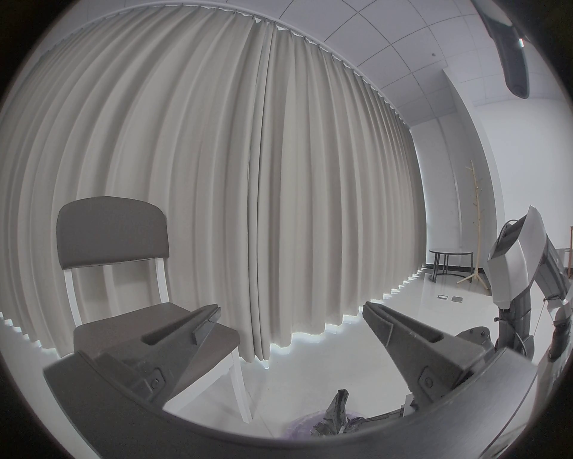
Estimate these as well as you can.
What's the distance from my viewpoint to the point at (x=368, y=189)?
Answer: Around 44.3 inches
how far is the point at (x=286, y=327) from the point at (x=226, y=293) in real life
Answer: Around 16.0 inches
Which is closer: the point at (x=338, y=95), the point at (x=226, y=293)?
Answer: The point at (x=226, y=293)
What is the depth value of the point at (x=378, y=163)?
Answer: Around 48.5 inches
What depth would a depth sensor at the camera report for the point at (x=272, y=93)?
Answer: Around 28.9 inches
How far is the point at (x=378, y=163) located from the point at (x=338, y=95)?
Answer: Around 28.0 inches
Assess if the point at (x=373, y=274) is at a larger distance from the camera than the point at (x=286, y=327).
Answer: Yes
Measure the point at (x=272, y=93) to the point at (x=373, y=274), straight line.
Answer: Around 60.7 inches
